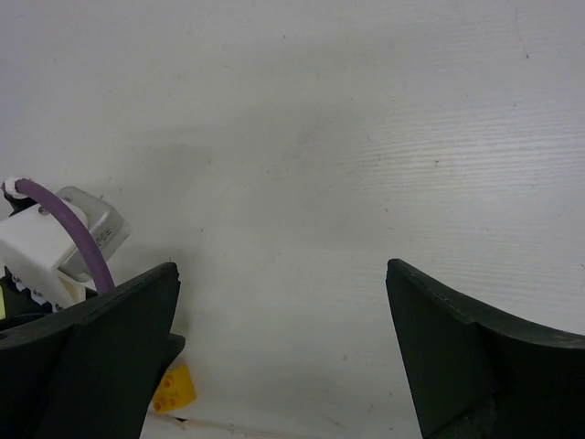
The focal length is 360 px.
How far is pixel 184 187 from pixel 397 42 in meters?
0.224

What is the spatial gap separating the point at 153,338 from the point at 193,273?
0.216 metres

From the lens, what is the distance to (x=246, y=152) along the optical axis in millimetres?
324

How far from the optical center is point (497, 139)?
26.5 centimetres

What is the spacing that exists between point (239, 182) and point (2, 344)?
0.858 ft

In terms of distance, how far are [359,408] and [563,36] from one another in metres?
0.316

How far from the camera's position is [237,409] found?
0.314 metres

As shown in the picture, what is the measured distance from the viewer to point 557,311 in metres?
0.249

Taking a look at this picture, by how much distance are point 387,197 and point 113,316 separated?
230mm

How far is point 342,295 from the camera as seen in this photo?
293mm

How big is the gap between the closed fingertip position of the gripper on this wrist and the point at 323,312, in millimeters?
160

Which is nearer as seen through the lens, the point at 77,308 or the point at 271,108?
the point at 77,308

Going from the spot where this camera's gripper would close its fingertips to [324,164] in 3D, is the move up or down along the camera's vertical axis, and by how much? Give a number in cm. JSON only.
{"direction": "up", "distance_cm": 6.8}

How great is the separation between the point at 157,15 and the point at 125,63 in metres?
0.058

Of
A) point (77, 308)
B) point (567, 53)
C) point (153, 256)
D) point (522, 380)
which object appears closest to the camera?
point (522, 380)

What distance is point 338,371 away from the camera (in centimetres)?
29.1

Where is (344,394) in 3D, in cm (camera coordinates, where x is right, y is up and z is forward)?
(4.0, -13.8, 28.8)

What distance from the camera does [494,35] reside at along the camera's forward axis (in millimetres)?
269

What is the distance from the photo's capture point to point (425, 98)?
282mm

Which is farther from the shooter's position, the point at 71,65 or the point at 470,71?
the point at 71,65

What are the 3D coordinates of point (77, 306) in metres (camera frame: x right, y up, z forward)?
(-0.060, -0.023, 0.098)

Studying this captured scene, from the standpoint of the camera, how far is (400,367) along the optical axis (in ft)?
0.909

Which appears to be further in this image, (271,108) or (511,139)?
(271,108)

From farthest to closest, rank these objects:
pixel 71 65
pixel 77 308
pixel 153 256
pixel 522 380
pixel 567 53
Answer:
pixel 71 65 > pixel 153 256 > pixel 567 53 > pixel 77 308 > pixel 522 380

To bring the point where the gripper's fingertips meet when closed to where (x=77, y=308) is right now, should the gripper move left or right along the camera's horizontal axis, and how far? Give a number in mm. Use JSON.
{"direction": "left", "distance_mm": 53}

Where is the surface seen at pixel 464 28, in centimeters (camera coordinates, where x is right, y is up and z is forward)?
(13.2, 14.9, 27.6)

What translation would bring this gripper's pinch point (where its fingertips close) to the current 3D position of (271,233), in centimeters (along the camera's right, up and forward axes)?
(-1.5, 0.9, 16.4)
